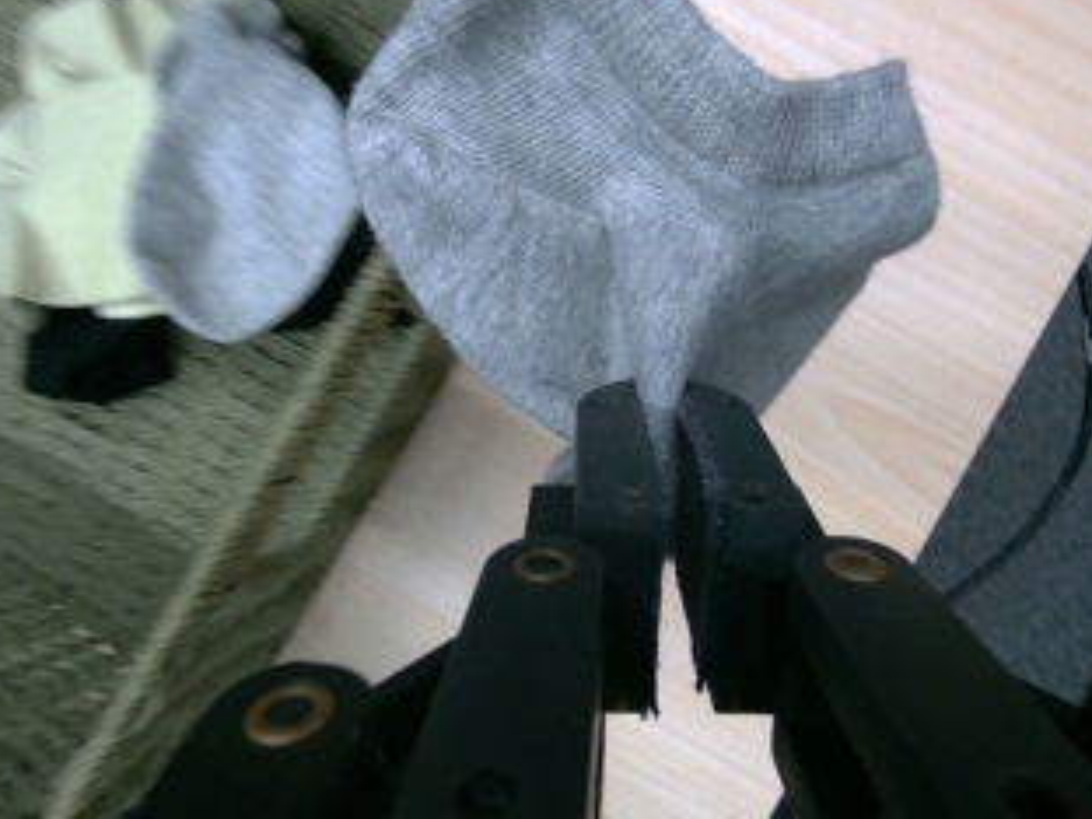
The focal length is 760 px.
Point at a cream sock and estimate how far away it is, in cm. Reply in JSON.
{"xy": [61, 173], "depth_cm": 26.5}
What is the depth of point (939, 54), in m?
0.291
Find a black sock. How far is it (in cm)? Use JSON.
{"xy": [96, 355], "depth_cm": 26.1}
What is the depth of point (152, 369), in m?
0.280
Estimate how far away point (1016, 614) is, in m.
0.968
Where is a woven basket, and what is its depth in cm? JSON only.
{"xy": [61, 558], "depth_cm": 29.6}
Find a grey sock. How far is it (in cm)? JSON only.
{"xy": [638, 243], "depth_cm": 12.4}
